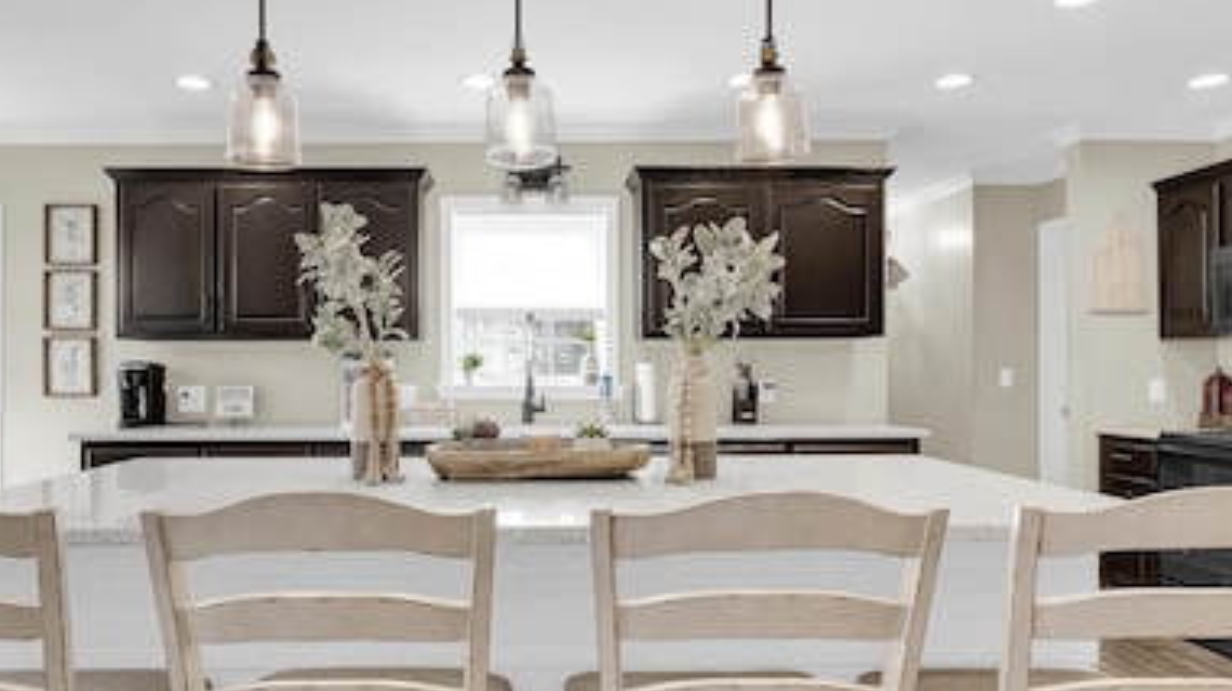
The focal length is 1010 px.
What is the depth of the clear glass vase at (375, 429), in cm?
238.3
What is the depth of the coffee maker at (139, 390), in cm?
505.1
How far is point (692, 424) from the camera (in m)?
2.41
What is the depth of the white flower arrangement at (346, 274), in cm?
228.3
